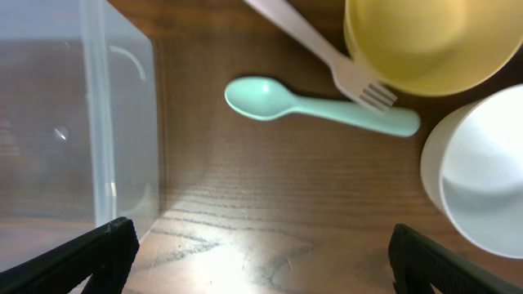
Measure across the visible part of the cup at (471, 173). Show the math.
Actual size: about 9.5 cm
Endpoints: (471, 104), (471, 242)
Size in the image = 242 - 104 = 138 px
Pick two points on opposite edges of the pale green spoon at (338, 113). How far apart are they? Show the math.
Actual size: about 15.9 cm
Endpoints: (226, 91), (417, 129)
Size in the image = sqrt((417 - 226)^2 + (129 - 91)^2) = 195 px
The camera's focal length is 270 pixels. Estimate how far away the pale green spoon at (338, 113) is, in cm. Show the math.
Distance from the camera = focal length * actual size / size in the image = 270 * 15.9 / 195 = 22.0 cm
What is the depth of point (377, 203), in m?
0.229
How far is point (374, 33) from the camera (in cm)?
21.4
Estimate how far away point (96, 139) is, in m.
0.230
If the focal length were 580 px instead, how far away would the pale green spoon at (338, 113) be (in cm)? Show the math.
Distance from the camera = focal length * actual size / size in the image = 580 * 15.9 / 195 = 47.3 cm
